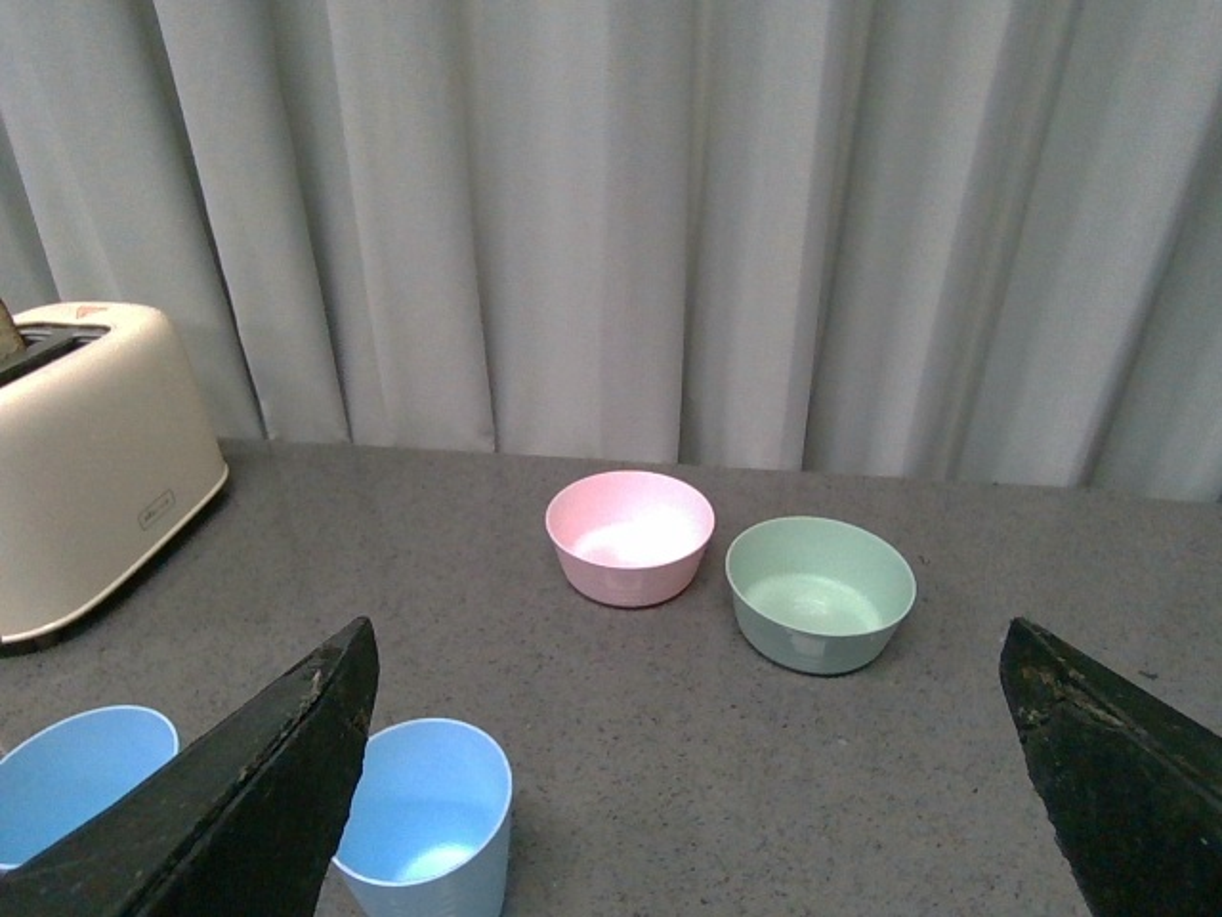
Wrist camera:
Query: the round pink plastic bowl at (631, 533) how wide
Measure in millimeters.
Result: ~111 millimeters.
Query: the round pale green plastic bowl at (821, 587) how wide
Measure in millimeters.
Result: ~114 millimeters.
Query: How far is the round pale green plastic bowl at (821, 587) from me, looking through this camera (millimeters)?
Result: ~530 millimeters.
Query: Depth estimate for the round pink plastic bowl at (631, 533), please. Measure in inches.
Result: ~23.3 inches.
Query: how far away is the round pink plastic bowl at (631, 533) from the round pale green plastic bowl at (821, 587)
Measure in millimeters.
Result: ~149 millimeters.
